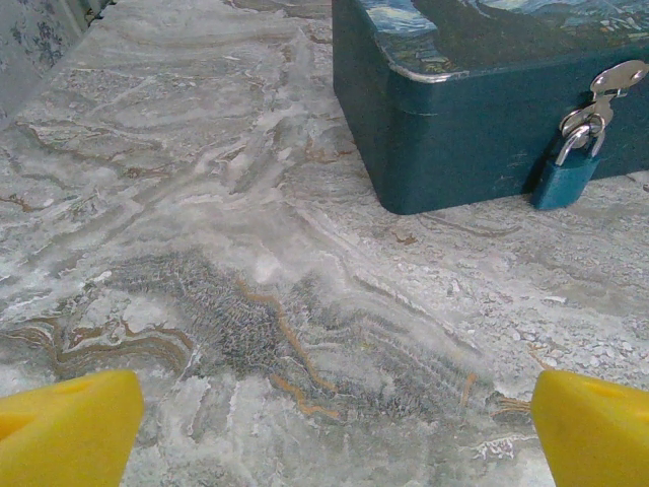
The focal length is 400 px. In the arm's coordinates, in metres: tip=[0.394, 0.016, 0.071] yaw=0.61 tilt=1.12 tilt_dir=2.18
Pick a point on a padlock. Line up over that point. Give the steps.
Padlock: at (564, 180)
Spot straight below the gripper: (336, 446)
Offset right in the picture: about 0.105 m
Offset up in the picture: about 0.105 m
Picture right, in the arm's axes = (cos(yaw), sin(yaw)) = (cos(0.61), sin(0.61)) = (0.820, 0.573)
Picture up, in the arm's axes = (-sin(yaw), cos(yaw)) = (-0.573, 0.820)
Move = offset right * picture right + offset up * picture up = 0.105 * (0.820, 0.573) + 0.105 * (-0.573, 0.820) = (0.026, 0.146) m
Goal = tip + move = (0.394, 0.016) + (0.026, 0.146) = (0.420, 0.162) m
Length of the move = sqrt(0.026^2 + 0.146^2) = 0.148 m
Lined up to begin with (within 0.02 m)? 0.148 >= 0.02, so no
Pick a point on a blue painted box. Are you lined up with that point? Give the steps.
Blue painted box: at (456, 90)
Spot straight below the gripper: (336, 446)
Offset right in the picture: about 0.043 m
Offset up in the picture: about 0.098 m
Picture right, in the arm's axes = (cos(yaw), sin(yaw)) = (cos(0.61), sin(0.61)) = (0.820, 0.573)
Picture up, in the arm's axes = (-sin(yaw), cos(yaw)) = (-0.573, 0.820)
Move = offset right * picture right + offset up * picture up = 0.043 * (0.820, 0.573) + 0.098 * (-0.573, 0.820) = (-0.021, 0.105) m
Goal = tip + move = (0.394, 0.016) + (-0.021, 0.105) = (0.373, 0.121) m
Length of the move = sqrt((-0.021)^2 + 0.105^2) = 0.107 m
Lined up (within 0.02 m)? 0.107 >= 0.02, so no
